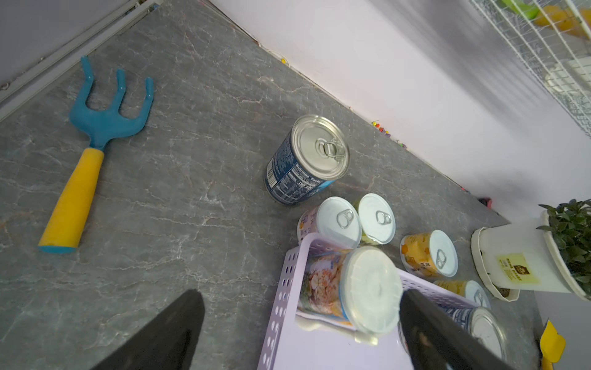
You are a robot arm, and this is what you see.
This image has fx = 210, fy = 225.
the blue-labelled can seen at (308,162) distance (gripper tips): 16.4 cm
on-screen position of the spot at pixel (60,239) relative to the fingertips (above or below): above
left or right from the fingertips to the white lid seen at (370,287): right
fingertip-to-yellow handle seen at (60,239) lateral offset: 21.8 cm to the left
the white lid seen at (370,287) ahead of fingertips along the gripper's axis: 5.9 cm
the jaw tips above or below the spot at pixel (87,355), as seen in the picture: above
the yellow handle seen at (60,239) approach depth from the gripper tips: 8.5 cm
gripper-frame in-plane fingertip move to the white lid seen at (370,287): 6.2 cm to the right; 6.7 cm down
